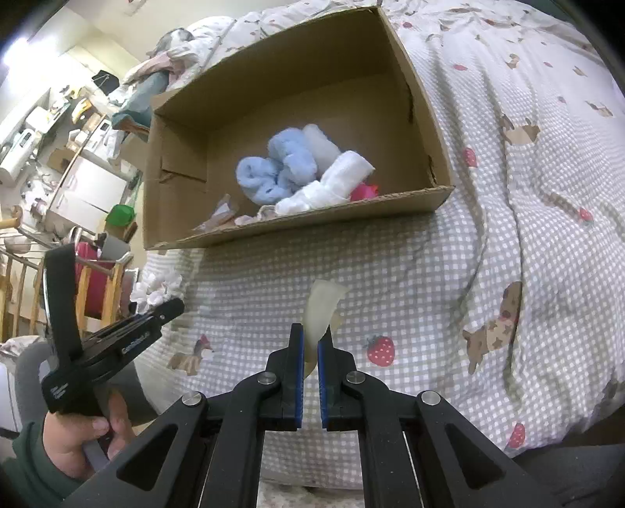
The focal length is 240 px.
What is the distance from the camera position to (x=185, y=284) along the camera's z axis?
27.5 cm

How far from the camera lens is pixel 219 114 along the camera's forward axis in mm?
257

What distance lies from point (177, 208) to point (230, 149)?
109 millimetres

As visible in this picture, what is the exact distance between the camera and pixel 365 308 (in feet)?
0.61

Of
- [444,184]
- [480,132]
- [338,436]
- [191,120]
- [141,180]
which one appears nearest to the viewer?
[444,184]

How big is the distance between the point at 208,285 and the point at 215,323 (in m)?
0.04

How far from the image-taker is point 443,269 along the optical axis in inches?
6.35

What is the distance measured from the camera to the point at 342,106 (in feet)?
0.73

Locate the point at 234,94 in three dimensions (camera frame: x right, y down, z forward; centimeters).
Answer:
(-9.3, -21.3, 22.2)

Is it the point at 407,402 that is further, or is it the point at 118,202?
the point at 118,202

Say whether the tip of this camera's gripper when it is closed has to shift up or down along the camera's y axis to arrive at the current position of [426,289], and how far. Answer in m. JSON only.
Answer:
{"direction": "up", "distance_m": 0.023}

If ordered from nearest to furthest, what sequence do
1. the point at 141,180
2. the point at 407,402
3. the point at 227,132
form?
the point at 407,402 < the point at 227,132 < the point at 141,180

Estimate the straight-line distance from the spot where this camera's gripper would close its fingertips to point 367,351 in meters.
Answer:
0.07

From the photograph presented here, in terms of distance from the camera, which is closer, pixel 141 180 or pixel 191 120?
pixel 191 120

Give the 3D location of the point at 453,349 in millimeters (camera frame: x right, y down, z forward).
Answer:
(99, 55, 140)

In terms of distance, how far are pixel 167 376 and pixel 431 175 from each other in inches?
14.01

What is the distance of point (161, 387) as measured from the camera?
0.24m

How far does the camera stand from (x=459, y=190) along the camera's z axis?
0.18 meters

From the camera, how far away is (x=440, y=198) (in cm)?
13.2

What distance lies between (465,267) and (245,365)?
0.691ft

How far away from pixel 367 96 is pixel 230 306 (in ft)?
0.91

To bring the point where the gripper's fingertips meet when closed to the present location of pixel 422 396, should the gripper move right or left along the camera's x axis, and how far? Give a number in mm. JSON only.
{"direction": "right", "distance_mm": 34}

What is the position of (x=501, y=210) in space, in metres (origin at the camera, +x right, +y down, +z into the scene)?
(0.163, -0.052, 0.153)

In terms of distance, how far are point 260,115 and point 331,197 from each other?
0.628 ft

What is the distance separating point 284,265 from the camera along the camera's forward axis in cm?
22.5

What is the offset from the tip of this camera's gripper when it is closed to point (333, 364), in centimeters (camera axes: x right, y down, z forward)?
(0.8, -0.1, -4.3)
